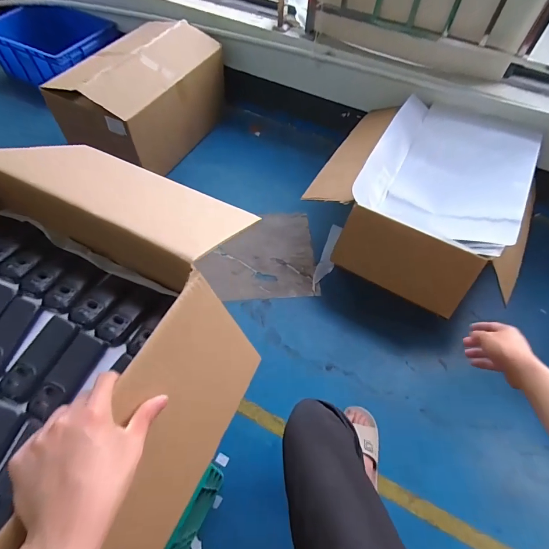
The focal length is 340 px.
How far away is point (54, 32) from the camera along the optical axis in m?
1.703

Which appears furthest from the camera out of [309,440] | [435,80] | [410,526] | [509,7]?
[435,80]

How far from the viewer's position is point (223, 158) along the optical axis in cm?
160.4

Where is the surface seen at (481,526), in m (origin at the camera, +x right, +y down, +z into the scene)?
(0.558, 0.679, 0.916)

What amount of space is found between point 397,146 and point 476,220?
365 mm

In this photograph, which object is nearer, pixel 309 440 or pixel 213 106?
pixel 309 440

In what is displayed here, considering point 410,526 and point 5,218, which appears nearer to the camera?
point 5,218

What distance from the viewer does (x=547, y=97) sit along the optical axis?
1.199 metres

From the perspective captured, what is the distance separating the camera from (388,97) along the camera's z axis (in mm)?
1359

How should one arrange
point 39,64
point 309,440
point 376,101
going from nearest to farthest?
1. point 309,440
2. point 376,101
3. point 39,64

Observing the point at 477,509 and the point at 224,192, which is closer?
the point at 477,509

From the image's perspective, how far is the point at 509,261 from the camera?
40.22 inches

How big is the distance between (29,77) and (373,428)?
2.252 m

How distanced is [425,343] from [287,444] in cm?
75.7

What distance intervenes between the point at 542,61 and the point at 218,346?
144.1 centimetres

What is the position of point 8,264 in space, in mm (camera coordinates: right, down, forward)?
(-390, -14, 499)

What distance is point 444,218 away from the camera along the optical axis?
1037 millimetres

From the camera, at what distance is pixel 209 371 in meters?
0.443

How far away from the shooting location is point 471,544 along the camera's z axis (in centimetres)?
87.0

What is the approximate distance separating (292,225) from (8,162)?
1015mm

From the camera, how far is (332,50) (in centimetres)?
137.4

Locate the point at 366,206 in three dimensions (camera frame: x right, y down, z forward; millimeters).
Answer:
(280, -207, 1042)

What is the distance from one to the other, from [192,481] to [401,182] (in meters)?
1.067
